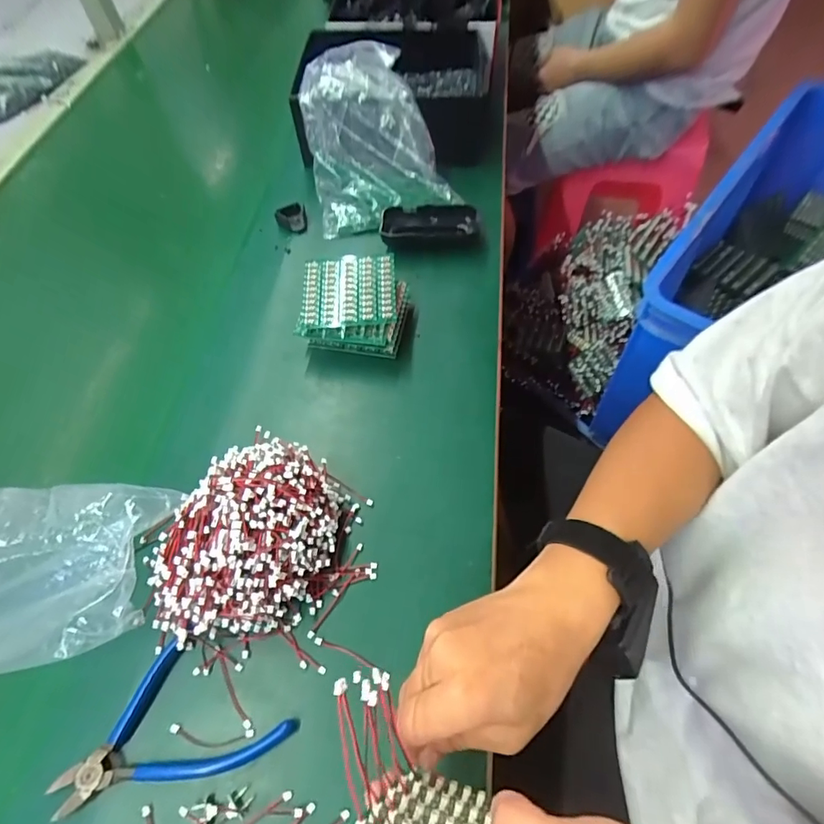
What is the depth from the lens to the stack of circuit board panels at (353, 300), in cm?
46.9
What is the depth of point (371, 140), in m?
0.50
